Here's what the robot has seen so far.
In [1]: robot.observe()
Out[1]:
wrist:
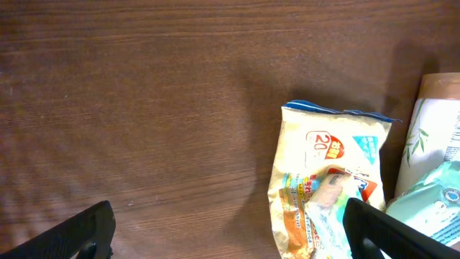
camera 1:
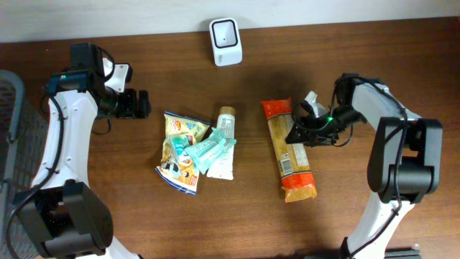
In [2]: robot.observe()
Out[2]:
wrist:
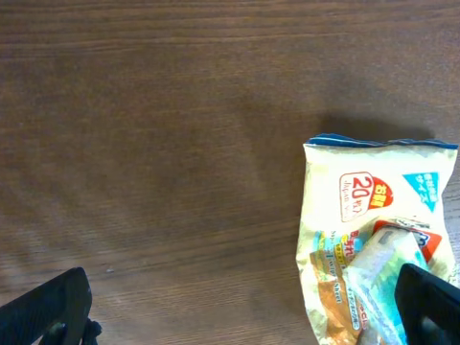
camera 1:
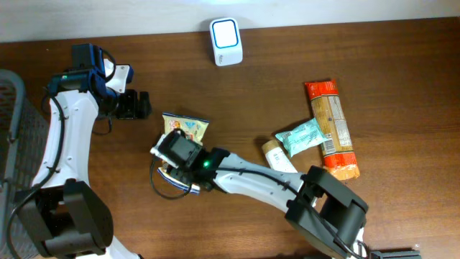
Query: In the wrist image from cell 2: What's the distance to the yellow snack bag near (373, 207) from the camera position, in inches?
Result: 8.2 inches.
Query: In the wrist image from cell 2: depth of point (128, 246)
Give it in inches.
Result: It's roughly 9.5 inches from the lens.
